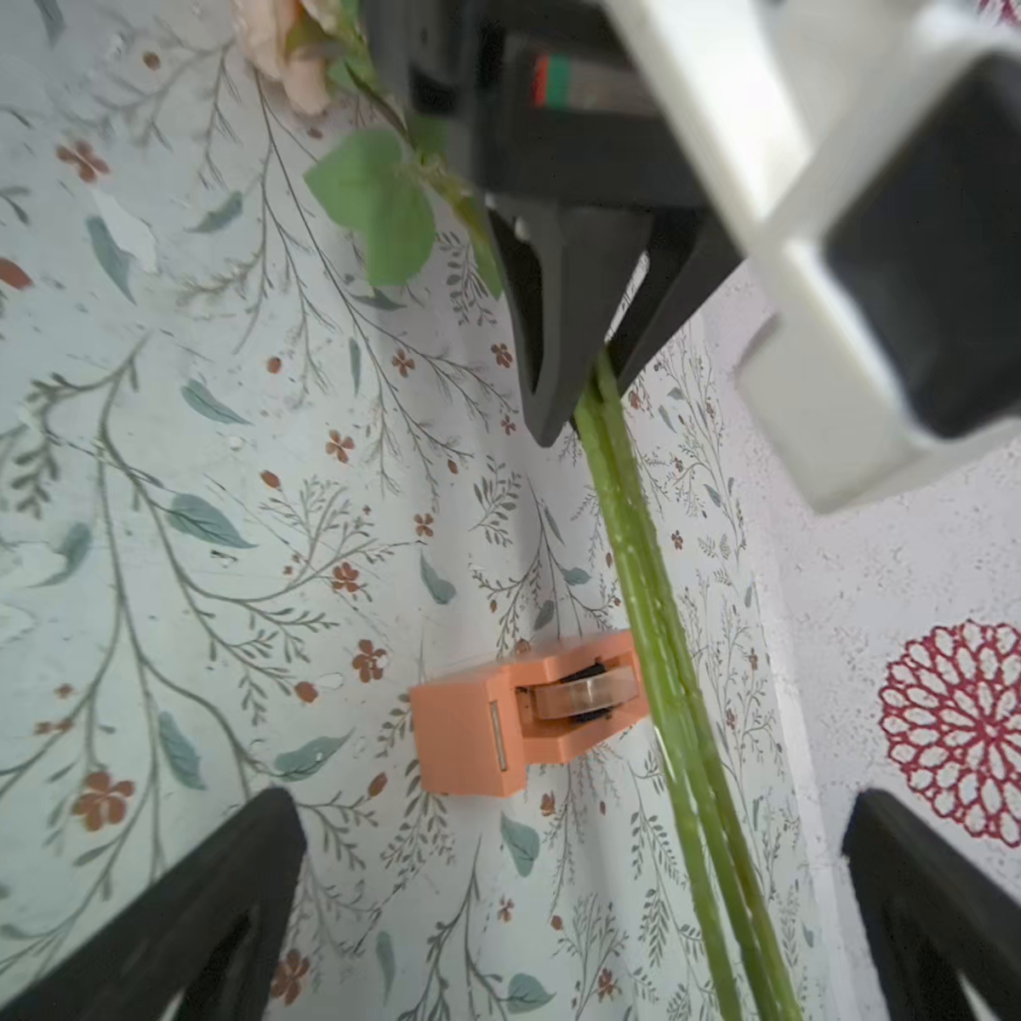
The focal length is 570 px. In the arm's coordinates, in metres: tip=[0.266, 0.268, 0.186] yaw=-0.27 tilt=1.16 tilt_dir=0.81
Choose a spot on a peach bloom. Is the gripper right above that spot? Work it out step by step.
Peach bloom: at (272, 41)
Where the gripper would land: (216, 816)
Gap right in the image: about -0.073 m, ignoring height (the point only appears right of the landing spot because of the viewpoint)
Gap up in the image: about 0.322 m
Image right, in the arm's axes = (cos(yaw), sin(yaw)) = (cos(-0.27), sin(-0.27)) = (0.964, -0.267)
Image up, in the arm's axes = (-sin(yaw), cos(yaw)) = (0.267, 0.964)
Move = gap right * image right + gap up * image up = -0.073 * (0.964, -0.267) + 0.322 * (0.267, 0.964) = (0.016, 0.330) m
Goal = tip + move = (0.266, 0.268) + (0.016, 0.330) = (0.282, 0.598) m
Length of the move = sqrt(0.016^2 + 0.330^2) = 0.330 m
Lined up (within 0.02 m)? 0.330 >= 0.02, so no
